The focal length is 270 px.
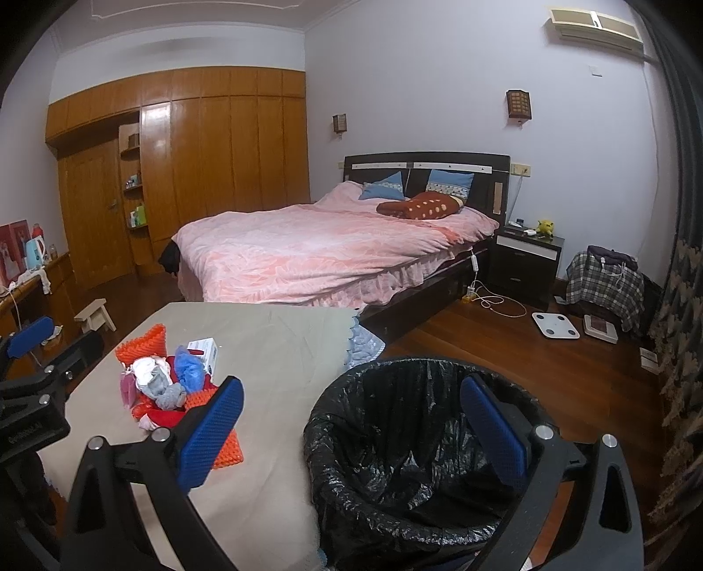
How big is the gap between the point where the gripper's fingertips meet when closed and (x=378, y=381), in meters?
0.312

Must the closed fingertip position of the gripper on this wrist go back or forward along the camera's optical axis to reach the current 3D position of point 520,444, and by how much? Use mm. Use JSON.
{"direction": "back", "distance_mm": 66}

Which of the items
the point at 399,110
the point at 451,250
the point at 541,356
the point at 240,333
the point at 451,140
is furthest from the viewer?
the point at 399,110

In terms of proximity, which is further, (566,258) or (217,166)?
(217,166)

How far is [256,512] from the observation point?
8.38 inches

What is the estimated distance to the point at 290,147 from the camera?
3.301 m

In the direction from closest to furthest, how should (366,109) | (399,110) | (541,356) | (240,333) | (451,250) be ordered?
1. (240,333)
2. (541,356)
3. (451,250)
4. (399,110)
5. (366,109)

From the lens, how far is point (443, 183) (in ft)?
6.571

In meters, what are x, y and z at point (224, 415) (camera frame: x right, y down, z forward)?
(-0.051, 0.047, 0.093)

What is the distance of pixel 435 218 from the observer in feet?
5.451

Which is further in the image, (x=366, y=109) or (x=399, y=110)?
(x=366, y=109)

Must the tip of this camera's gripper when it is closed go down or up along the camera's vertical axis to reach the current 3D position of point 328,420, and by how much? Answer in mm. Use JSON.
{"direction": "down", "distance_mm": 110}

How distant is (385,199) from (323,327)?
192.4cm

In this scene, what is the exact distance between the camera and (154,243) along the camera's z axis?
8.207 feet

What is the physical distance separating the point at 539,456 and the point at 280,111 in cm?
406.5

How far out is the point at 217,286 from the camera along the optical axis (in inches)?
31.25

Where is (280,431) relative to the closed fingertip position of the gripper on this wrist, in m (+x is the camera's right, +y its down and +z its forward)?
(-0.096, 0.141, 0.195)

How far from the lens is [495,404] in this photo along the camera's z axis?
0.280 ft

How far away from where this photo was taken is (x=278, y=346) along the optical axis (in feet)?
1.662

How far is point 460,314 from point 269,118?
11.075ft

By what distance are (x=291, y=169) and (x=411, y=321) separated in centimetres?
307.5

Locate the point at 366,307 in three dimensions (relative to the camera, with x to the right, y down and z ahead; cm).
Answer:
(6.1, 3.2, 114.2)

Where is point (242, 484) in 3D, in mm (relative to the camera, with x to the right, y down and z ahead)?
(-128, 218, 244)

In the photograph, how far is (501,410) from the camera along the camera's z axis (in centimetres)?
8.2

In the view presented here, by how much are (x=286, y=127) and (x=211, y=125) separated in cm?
108.3

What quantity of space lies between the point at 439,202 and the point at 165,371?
6.122 feet

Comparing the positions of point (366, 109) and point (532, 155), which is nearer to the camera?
point (532, 155)
